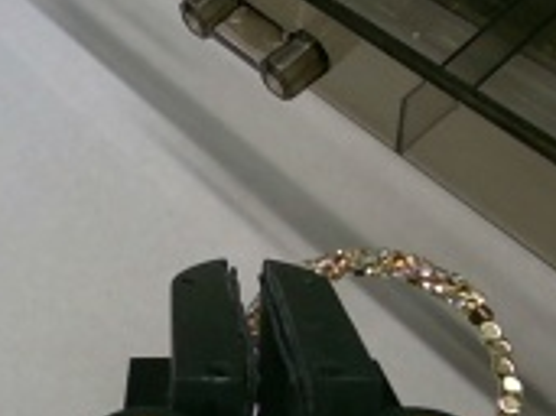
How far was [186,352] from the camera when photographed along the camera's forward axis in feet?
0.26

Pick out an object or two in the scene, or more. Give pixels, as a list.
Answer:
- gold chain (479, 307)

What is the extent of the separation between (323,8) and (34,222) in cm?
9.7

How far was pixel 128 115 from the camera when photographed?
20.2cm

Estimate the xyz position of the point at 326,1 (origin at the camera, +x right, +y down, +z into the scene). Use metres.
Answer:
(0.008, -0.037, 0.134)

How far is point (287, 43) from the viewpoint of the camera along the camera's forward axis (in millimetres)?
143

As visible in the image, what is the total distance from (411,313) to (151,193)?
7.3 centimetres

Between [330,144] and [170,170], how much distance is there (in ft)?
0.14

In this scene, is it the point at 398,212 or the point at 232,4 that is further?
the point at 398,212

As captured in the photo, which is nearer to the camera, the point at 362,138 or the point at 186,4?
the point at 186,4

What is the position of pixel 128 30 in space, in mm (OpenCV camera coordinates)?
(-47, -55, 221)

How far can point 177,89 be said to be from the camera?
0.21 metres

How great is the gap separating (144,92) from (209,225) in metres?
0.05

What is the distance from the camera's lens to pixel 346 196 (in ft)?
0.60

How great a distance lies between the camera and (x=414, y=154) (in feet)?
0.47

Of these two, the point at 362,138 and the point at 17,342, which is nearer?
the point at 17,342

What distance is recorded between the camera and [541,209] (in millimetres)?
123

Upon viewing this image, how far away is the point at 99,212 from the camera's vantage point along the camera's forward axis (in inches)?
7.26
